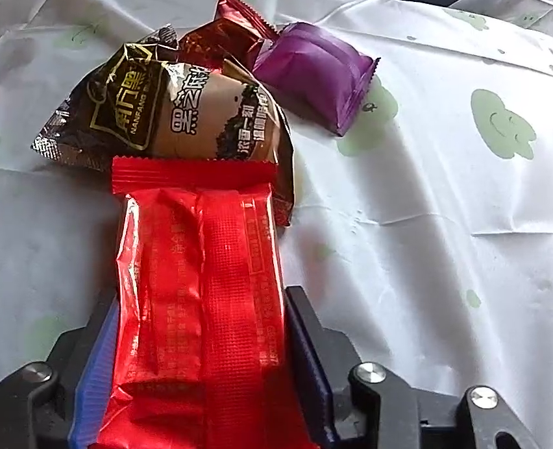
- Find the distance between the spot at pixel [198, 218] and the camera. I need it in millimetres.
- It's 127 mm away.
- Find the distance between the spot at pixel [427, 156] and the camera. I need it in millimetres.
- It's 177 mm away.
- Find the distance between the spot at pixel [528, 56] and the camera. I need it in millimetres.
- It's 262 mm away.
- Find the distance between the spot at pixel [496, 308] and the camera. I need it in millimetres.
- It's 128 mm away.
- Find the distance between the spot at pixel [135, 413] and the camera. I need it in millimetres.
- It's 93 mm away.
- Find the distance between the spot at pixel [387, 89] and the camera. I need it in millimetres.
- It's 210 mm away.
